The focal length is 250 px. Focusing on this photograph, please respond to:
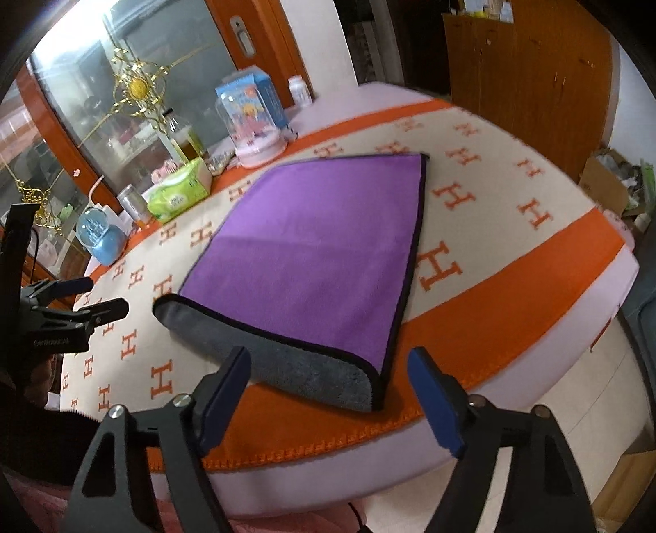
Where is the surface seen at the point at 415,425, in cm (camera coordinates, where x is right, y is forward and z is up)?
(6.9, 16.8, -11.4)

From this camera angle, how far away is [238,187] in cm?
42.9

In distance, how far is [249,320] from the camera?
0.256 metres

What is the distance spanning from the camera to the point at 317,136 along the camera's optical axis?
46.4cm

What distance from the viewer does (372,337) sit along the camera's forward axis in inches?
8.41

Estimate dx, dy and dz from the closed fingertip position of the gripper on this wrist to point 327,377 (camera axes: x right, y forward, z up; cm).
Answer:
(-0.2, 6.4, -4.1)

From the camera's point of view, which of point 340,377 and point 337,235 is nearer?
point 340,377

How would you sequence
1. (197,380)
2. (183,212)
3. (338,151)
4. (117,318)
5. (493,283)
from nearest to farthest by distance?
1. (117,318)
2. (493,283)
3. (197,380)
4. (338,151)
5. (183,212)

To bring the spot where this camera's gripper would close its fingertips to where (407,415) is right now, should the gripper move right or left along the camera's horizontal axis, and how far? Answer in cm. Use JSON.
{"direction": "right", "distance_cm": 6.2}

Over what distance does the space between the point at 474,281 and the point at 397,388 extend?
0.420ft

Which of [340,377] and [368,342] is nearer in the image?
[340,377]

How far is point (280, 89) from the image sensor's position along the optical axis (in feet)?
2.005

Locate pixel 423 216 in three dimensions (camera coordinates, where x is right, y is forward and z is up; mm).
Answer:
(113, 277, 78)

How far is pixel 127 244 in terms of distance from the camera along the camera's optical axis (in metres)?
0.477

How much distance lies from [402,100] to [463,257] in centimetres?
51.5

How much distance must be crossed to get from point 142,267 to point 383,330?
45.5 centimetres

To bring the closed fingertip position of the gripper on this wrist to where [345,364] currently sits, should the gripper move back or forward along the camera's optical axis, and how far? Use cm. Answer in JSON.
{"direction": "forward", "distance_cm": 6.6}

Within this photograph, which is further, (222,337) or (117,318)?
(222,337)

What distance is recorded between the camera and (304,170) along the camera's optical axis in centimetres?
38.2

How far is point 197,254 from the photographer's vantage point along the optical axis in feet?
1.162

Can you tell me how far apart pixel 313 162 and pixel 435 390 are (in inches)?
15.56

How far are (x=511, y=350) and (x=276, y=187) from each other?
0.381 meters

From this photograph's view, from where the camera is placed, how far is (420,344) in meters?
0.203

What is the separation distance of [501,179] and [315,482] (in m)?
0.427

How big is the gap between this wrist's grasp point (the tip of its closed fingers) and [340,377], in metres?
0.073

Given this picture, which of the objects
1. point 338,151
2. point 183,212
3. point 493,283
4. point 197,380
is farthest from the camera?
point 183,212

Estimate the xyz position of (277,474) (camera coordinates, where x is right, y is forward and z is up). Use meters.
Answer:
(-0.044, 0.169, -0.169)
